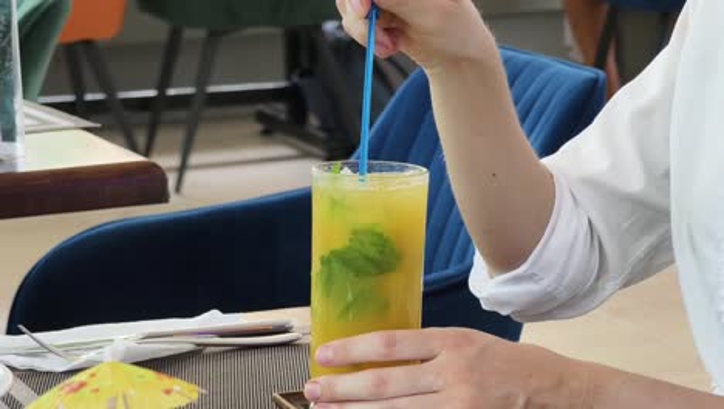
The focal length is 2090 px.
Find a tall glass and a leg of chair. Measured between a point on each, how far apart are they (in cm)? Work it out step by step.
Tall glass: at (365, 251), depth ≈ 137.1 cm
Leg of chair: at (198, 99), depth ≈ 432.2 cm
Offset across the image ≈ 42.0 cm
Depth offset = 432.2 − 137.1 = 295.1 cm
Distance = √(offset across the image² + depth offset²) = √(42.0² + 295.1²) = 298.1 cm
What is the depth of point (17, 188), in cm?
175.5
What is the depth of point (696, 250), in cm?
154.1
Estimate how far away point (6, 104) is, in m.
1.862
